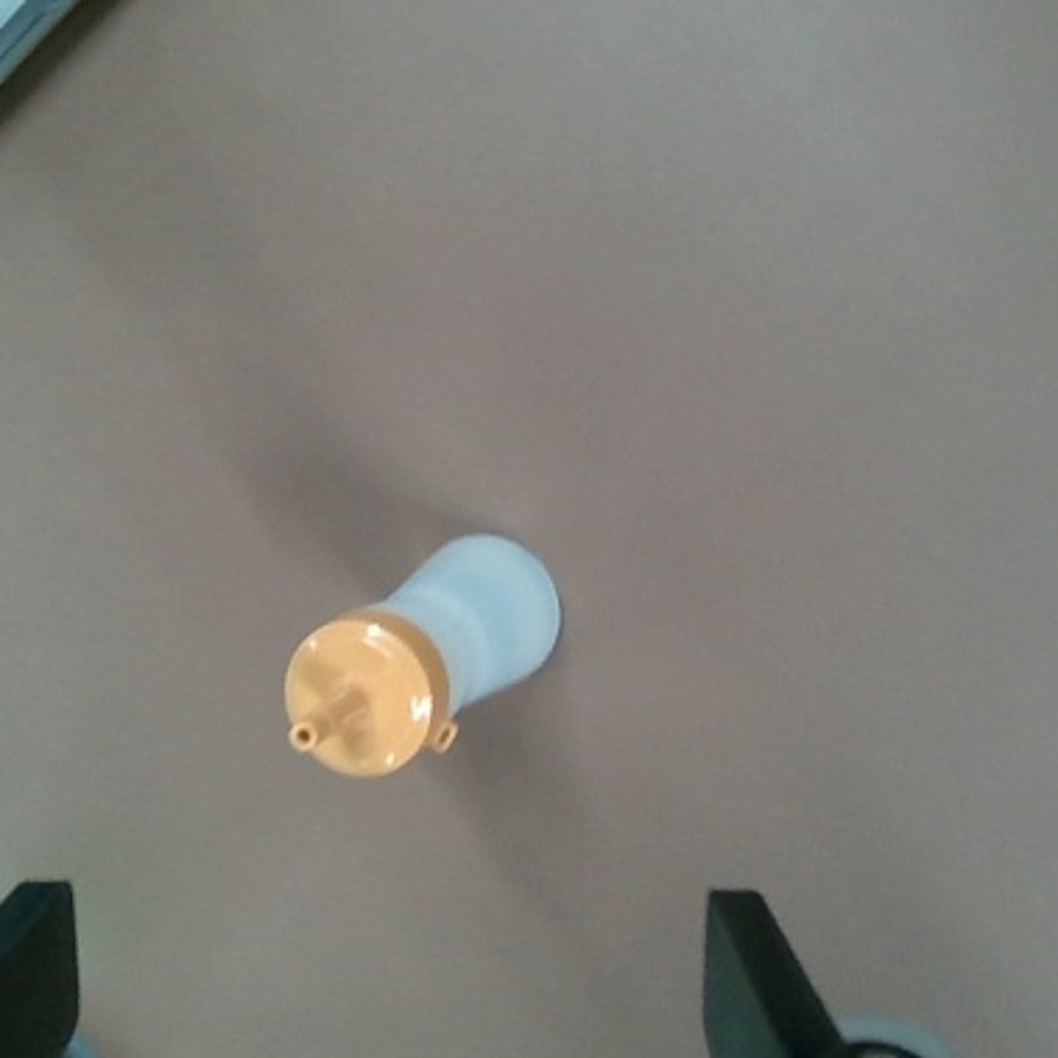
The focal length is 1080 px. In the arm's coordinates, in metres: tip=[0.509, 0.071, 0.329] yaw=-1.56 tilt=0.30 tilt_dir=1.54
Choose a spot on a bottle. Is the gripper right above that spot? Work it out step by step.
Bottle: pixel (439, 654)
Spot straight below the gripper: (663, 574)
Gap right in the image ~ -0.059 m
Gap up in the image ~ -0.008 m
Image right, in the arm's axes = (cos(yaw), sin(yaw)) = (cos(-1.56), sin(-1.56)) = (0.011, -1.000)
Image up, in the arm's axes = (-sin(yaw), cos(yaw)) = (1.000, 0.011)
Move = gap right * image right + gap up * image up = -0.059 * (0.011, -1.000) + (-0.008) * (1.000, 0.011) = (-0.009, 0.059) m
New position = tip + move = (0.509, 0.071) + (-0.009, 0.059) = (0.500, 0.130) m
Distance to move = sqrt((-0.009)**2 + 0.059**2) = 0.060 m
Lined up (within 0.02 m)? 0.060 >= 0.02, so no
